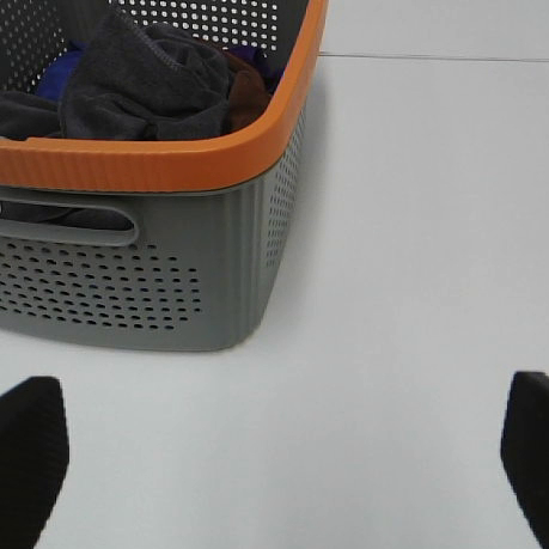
Across and up/down, how far is the towel at (150, 84) from where the TCP is pointing (millimeters)? A rough figure will do. Number only. Positive means right and up.
=> -95, 39
lateral offset of the grey perforated basket at (133, 281) from the gripper fingers (millimeters)? A rough figure will do. Number only. Count right as positive.
=> -87
Is the towel at (150, 84) beyond where the jaws end up after a 140 millimetres advance along their pointing direction?
=> yep
How far must I push the gripper forward so the fingertips line up with the grey perforated basket at (133, 281) (millimeters)? A rough figure will do. Number only.
=> 223
